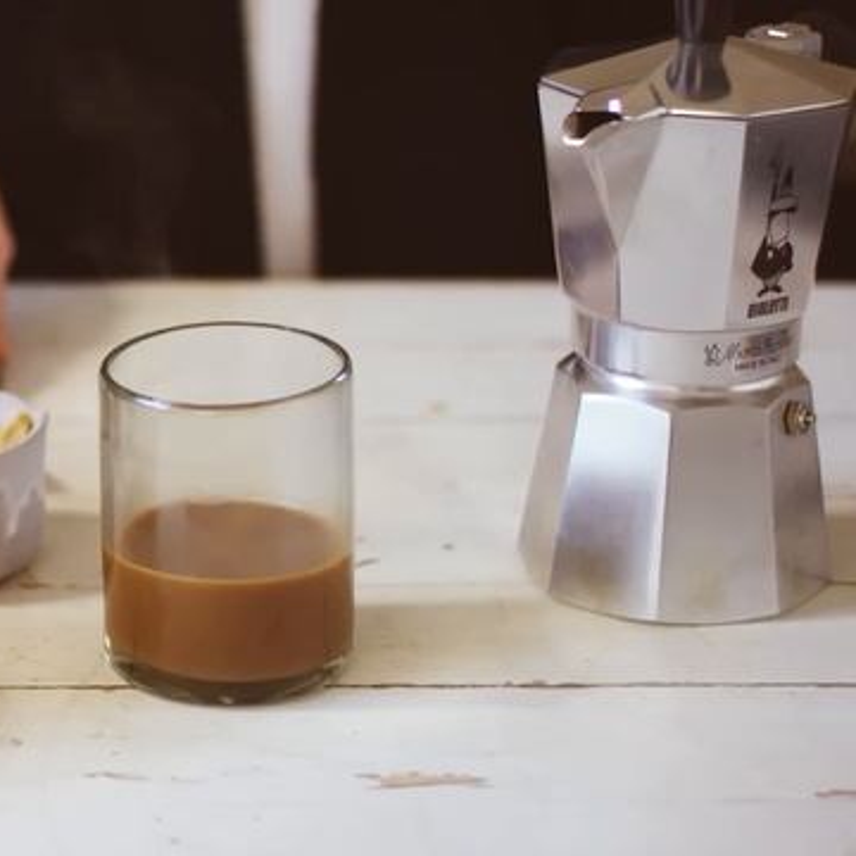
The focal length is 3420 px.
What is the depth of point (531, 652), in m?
1.106
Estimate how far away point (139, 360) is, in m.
1.102
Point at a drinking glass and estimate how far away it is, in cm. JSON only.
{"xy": [224, 512], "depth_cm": 107.4}
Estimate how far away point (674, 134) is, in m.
1.068
